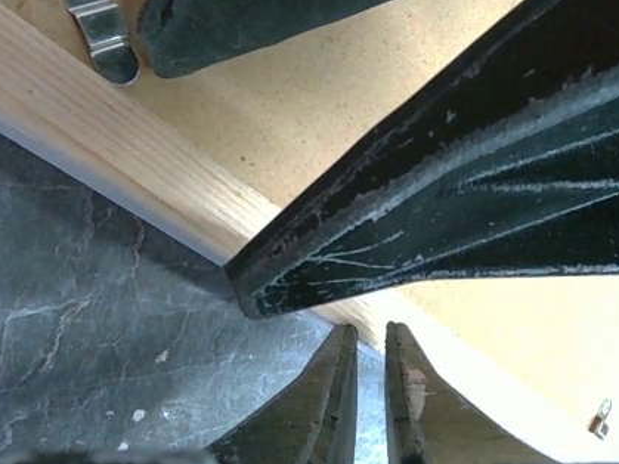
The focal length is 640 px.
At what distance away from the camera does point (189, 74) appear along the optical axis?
129mm

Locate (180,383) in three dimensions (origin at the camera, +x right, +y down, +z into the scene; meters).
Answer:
(-0.029, 0.035, 0.148)

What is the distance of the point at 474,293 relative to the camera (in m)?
0.187

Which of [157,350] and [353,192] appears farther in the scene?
[157,350]

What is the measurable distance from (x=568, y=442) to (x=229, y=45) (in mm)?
184

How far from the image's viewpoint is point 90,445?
138 mm

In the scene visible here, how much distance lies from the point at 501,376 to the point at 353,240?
130 mm

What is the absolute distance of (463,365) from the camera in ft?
0.596

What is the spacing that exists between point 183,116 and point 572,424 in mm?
179

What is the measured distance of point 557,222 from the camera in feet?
0.318

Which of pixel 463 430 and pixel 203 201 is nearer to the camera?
pixel 463 430

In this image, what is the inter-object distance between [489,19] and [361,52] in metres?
0.053

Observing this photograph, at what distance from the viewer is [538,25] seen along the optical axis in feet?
0.206

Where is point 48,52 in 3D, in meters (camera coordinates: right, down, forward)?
(-0.042, -0.029, 0.109)

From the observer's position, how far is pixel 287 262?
0.084 m

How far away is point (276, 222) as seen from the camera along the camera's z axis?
0.086m

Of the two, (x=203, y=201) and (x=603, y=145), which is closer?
(x=603, y=145)

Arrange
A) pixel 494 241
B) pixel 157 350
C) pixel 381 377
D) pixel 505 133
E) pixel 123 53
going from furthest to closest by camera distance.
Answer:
pixel 381 377, pixel 157 350, pixel 123 53, pixel 494 241, pixel 505 133

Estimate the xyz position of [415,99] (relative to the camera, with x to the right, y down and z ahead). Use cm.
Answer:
(1.2, -1.5, 7.2)

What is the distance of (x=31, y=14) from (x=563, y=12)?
0.089 metres

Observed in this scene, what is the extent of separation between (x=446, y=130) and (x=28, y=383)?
0.333ft

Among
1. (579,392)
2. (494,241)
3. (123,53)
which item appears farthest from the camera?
(579,392)

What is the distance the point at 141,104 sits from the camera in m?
0.125
